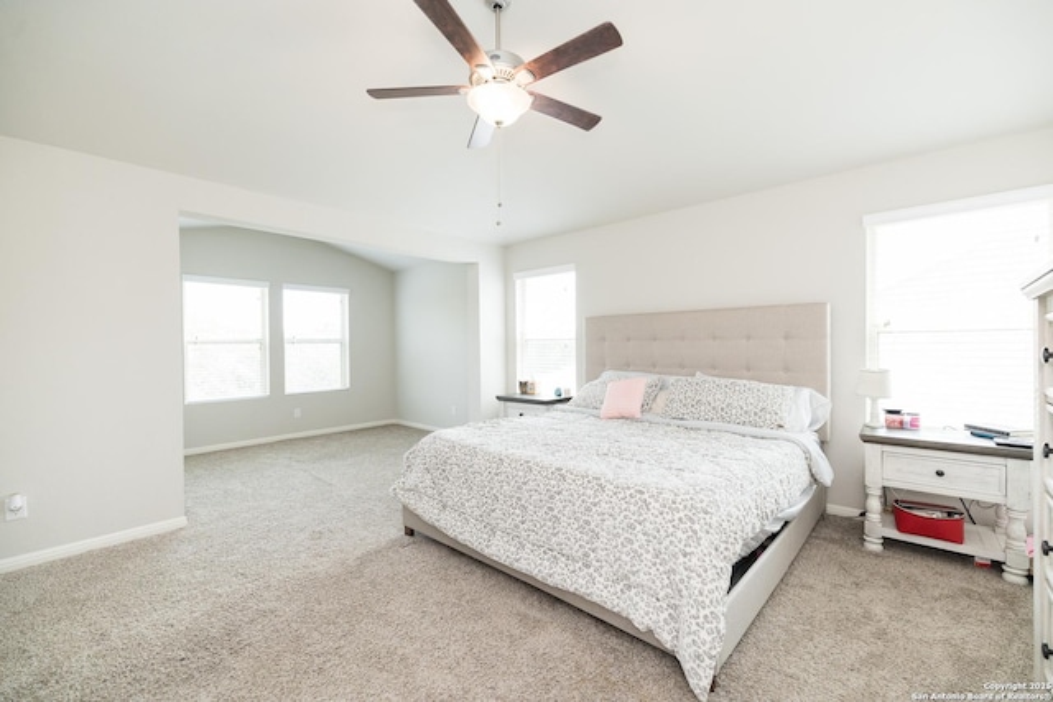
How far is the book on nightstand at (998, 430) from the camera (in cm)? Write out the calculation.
Opposite edges: (964, 429), (1033, 435)
True size ≈ 38.0 cm
Size in pixels = √((1033 - 964)² + (435 - 429)²) = 69 px
Focal length ≈ 440 px
Depth = focal length × true size / size in pixels = 440 × 38.0 / 69 = 242.3 cm
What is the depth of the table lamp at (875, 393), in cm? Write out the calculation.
Opposite edges: (874, 368), (874, 427)
True size ≈ 36.3 cm
Size in pixels = 427 - 368 = 59 px
Depth = focal length × true size / size in pixels = 440 × 36.3 / 59 = 270.7 cm
